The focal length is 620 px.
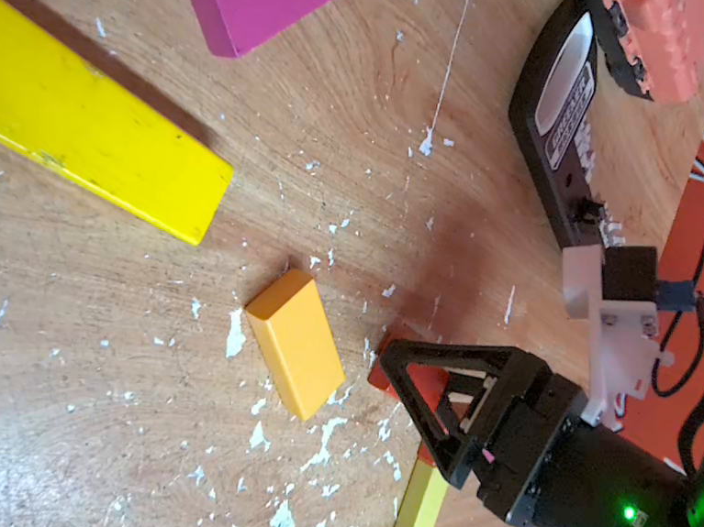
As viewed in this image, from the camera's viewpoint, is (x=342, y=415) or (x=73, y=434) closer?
(x=73, y=434)

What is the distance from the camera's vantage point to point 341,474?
341mm

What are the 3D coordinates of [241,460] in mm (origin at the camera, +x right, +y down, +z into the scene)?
(-49, 83, 279)

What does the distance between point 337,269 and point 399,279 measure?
52 mm

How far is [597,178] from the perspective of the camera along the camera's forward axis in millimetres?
517

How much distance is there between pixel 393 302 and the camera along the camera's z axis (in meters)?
0.34

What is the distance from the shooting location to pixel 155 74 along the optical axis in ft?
0.67

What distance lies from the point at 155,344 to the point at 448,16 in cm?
20.6

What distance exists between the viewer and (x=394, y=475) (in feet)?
1.26

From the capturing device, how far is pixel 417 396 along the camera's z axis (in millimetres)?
331

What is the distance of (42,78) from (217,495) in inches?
7.05

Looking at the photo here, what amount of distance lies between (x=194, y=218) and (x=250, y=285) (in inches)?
2.03

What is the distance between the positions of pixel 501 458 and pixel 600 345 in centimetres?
8.1

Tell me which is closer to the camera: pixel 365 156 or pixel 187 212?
pixel 187 212

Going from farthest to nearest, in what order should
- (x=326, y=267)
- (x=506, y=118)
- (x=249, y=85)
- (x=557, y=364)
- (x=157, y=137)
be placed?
(x=557, y=364), (x=506, y=118), (x=326, y=267), (x=249, y=85), (x=157, y=137)

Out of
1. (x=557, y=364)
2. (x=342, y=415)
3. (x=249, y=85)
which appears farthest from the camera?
(x=557, y=364)

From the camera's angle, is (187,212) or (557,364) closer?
(187,212)

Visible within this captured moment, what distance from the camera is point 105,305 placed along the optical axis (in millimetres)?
211

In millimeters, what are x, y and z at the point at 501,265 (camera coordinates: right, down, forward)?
(105, 1, 425)

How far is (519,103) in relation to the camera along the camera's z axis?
0.38 m

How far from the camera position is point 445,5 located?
0.31m

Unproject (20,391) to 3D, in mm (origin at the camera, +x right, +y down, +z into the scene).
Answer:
(-103, 38, 197)

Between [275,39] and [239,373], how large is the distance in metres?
0.13
